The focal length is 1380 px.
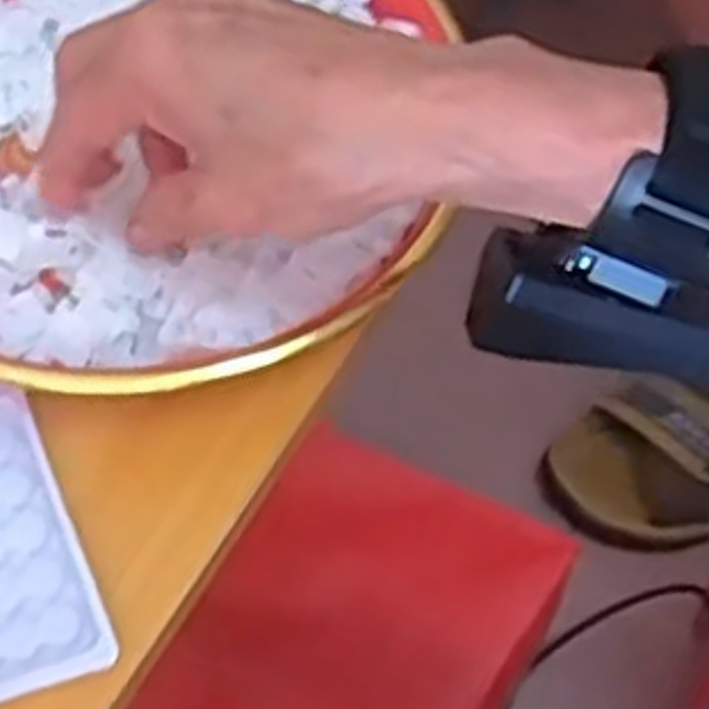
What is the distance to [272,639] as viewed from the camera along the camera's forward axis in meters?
0.837

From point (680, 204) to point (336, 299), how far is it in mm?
113

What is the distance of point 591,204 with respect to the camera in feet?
1.154

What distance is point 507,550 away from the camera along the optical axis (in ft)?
2.770

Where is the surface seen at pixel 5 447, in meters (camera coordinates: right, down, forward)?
(-0.102, 0.027, 0.395)

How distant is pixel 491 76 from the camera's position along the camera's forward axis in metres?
0.342

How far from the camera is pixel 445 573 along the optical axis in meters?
0.843

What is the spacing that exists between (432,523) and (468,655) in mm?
95

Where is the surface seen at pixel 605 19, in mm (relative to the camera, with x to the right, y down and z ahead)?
(218, -292, 1289)

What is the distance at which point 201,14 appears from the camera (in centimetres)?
36.2

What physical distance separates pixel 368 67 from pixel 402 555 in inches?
21.50

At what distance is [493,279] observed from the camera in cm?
39.3

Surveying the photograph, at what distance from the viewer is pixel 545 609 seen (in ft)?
2.694

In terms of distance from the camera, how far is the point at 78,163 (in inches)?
15.79

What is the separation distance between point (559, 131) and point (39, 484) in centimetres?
17.1

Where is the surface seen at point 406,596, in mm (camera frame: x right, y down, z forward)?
(32, 148, 840)

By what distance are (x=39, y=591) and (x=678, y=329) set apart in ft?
0.620
